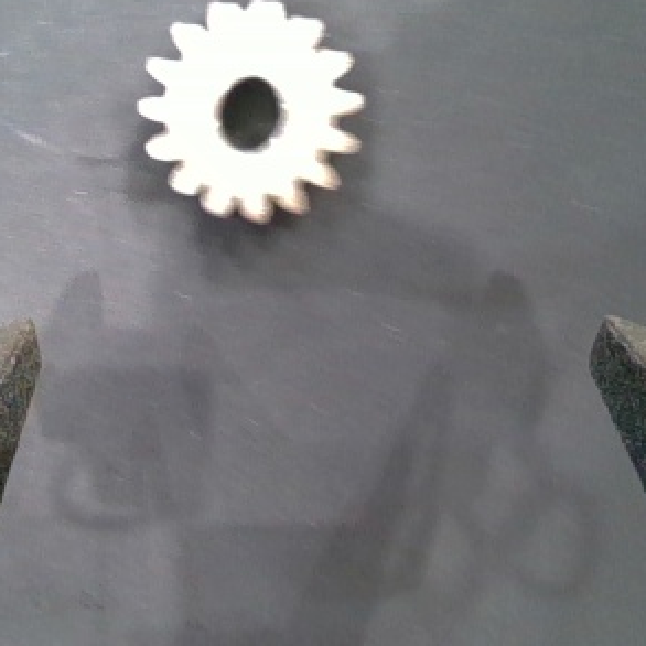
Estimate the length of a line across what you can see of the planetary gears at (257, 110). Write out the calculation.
True span ≈ 4.0 cm
Opposite edges: (142, 99), (335, 118)
Apparent span = √((335 - 142)² + (118 - 99)²) = 194 px
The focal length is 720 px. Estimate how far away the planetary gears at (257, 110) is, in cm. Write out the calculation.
Distance from the camera = focal length × true span / apparent span = 720 × 4.0 / 194 = 14.8 cm
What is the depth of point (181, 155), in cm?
14.8
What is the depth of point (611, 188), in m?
0.172
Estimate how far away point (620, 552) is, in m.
0.209
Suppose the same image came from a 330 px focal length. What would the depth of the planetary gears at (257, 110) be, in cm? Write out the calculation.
Distance from the camera = focal length × true span / apparent span = 330 × 4.0 / 194 = 6.8 cm
